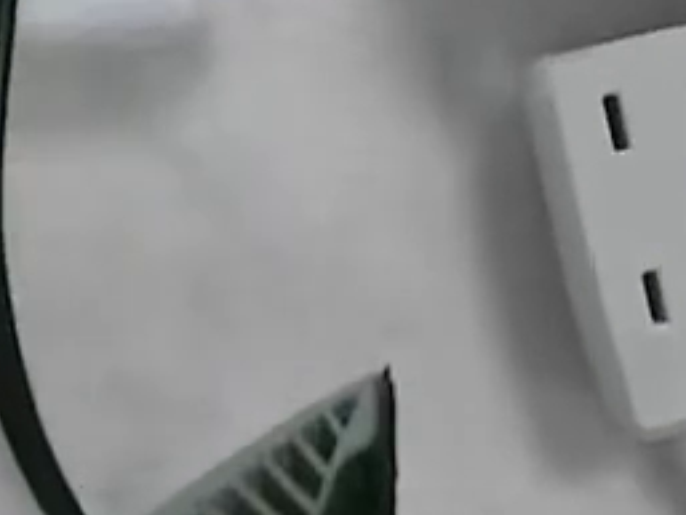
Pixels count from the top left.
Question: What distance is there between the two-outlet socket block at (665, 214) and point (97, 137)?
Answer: 6.9 centimeters

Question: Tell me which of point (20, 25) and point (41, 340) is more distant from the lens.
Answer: point (41, 340)

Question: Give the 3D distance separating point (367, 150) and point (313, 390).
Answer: 3.1 centimeters

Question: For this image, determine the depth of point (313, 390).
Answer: 15.5 centimeters

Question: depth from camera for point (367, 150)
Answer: 14.7 centimeters

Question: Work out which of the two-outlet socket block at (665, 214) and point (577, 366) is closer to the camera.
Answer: the two-outlet socket block at (665, 214)

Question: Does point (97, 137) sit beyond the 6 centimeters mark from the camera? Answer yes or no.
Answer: yes

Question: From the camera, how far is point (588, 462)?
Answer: 15.4 centimeters

